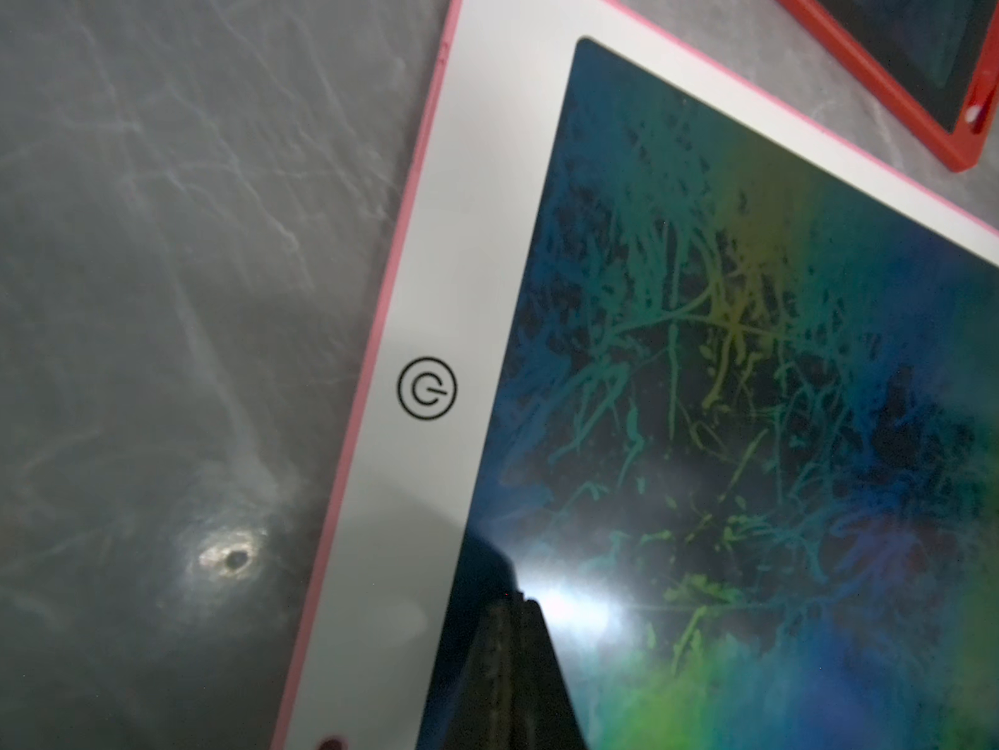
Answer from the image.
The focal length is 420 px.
Operator: Give me the width of the printed circular button symbol seen at (428, 380), please. Tell me briefly.
Robot: Maybe 0.012 m.
Operator: How far back from the lens is the printed circular button symbol seen at (428, 380)? Tell me briefly.
Robot: The printed circular button symbol seen at (428, 380) sits about 0.090 m away.
